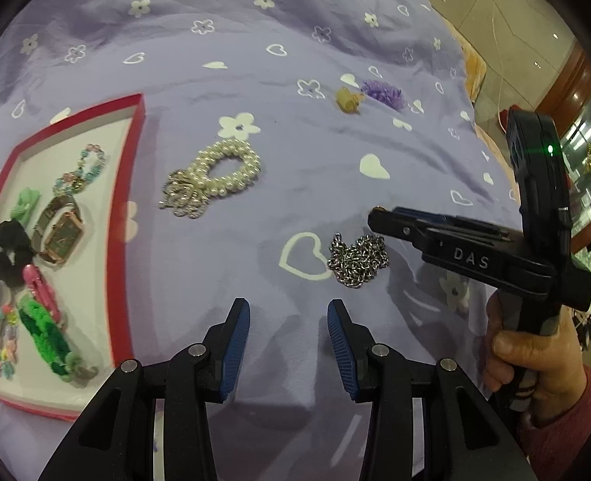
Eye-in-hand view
In the real scene, the point at x=209, y=366 and the point at x=227, y=416 are separated by 5.6 centimetres, point to point.
Measured from the camera, the closer of the point at x=342, y=343 and the point at x=480, y=212 is the point at x=342, y=343.
The point at x=209, y=366 has a depth from the camera of 7.1 centimetres.
A string stretched from the point at x=134, y=138 to the point at x=385, y=365 would measure 24.6 centimetres.
